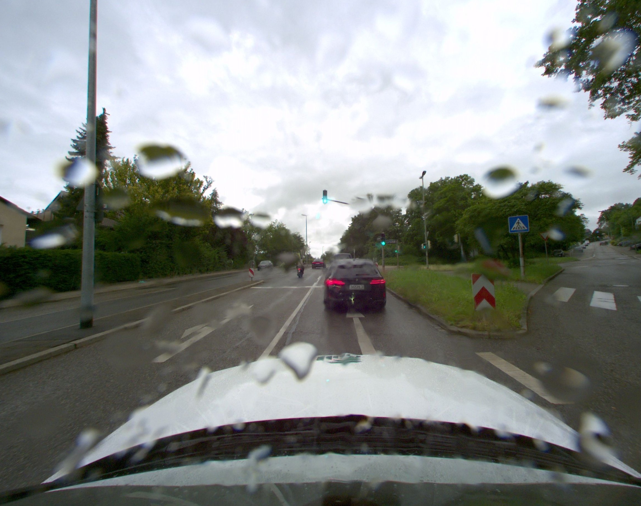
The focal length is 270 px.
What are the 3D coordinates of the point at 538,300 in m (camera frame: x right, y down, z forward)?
(6.70, 1.45, 7.85)

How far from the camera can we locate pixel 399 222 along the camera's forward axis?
58.5 m

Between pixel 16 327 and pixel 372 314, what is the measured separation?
9.00 m

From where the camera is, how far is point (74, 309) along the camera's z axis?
32.4ft

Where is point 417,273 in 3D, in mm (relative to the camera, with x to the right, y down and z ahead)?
(5244, 1104, 14082)

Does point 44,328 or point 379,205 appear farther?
point 379,205

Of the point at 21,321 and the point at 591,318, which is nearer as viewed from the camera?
the point at 591,318

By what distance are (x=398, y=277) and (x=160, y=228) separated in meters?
19.7

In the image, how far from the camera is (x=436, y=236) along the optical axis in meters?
41.2

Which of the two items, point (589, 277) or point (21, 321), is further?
point (589, 277)

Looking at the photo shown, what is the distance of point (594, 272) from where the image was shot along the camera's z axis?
15514 millimetres

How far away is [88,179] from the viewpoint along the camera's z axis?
20.4 ft

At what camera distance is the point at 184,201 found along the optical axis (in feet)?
81.1

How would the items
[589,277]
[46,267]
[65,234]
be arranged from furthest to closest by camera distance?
[65,234], [46,267], [589,277]

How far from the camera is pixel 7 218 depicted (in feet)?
63.9

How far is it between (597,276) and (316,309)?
52.1 ft

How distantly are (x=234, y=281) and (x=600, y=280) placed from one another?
1948cm

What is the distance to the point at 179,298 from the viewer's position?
1157 centimetres

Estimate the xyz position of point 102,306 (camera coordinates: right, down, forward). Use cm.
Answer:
(-807, 195, 1050)

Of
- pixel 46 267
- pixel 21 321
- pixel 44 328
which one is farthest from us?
pixel 46 267

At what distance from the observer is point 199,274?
29.7 metres

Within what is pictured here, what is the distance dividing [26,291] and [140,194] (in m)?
11.0

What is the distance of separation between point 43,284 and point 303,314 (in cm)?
1493
